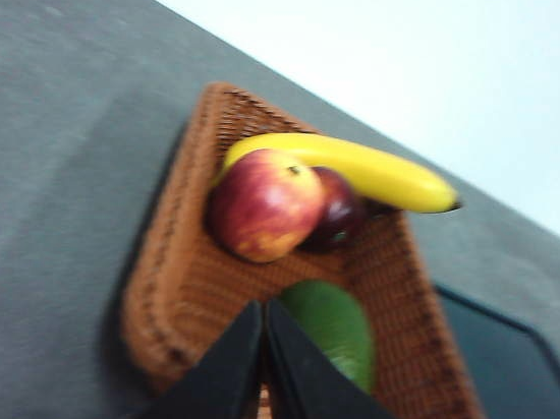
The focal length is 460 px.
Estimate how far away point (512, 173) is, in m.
0.844
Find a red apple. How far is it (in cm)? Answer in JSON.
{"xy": [265, 205], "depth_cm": 28.4}
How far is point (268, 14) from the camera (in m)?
0.665
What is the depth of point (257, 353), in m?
0.098
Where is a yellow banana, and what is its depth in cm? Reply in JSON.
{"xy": [358, 170], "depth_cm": 37.7}
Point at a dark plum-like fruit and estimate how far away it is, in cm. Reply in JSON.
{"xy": [340, 213], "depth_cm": 34.5}
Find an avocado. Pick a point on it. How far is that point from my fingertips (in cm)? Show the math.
Where the fingertips would meet: pixel (267, 313), depth ~ 12.3 cm
Avocado: pixel (335, 326), depth ~ 23.6 cm
Forward = object depth - fingertip depth = 23.6 - 12.3 = 11.3 cm
Right of the fingertips ~ 3.5 cm
Down from the fingertips ~ 3.4 cm
Distance = sqrt(forward**2 + right**2 + down**2) = sqrt(11.3**2 + 3.5**2 + 3.4**2) = 12.3 cm
